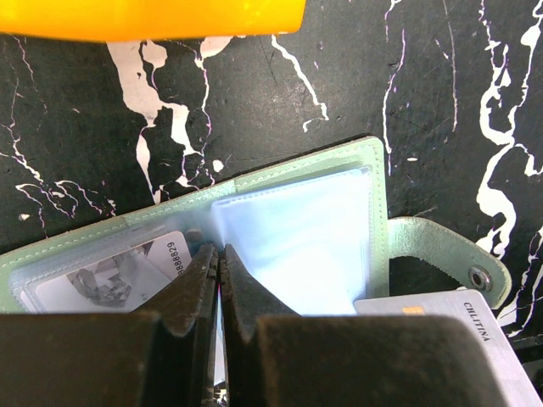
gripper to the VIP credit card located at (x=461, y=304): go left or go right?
right

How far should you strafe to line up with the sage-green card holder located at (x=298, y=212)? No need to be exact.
right: 32 millimeters

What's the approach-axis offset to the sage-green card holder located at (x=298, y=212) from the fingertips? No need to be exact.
approximately 9 millimeters

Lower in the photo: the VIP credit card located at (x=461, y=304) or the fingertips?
the VIP credit card located at (x=461, y=304)

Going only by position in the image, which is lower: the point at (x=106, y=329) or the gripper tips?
the point at (x=106, y=329)

